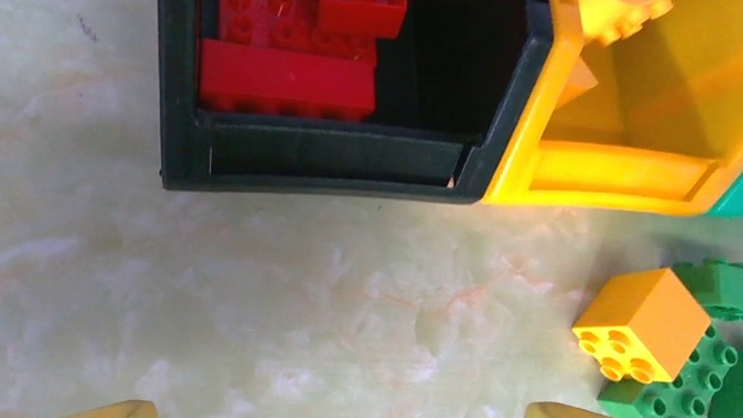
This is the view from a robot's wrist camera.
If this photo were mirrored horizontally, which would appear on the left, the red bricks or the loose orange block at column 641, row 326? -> The loose orange block.
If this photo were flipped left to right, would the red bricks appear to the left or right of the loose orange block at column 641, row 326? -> Right.
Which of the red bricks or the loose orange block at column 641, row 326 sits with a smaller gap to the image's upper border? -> The red bricks.
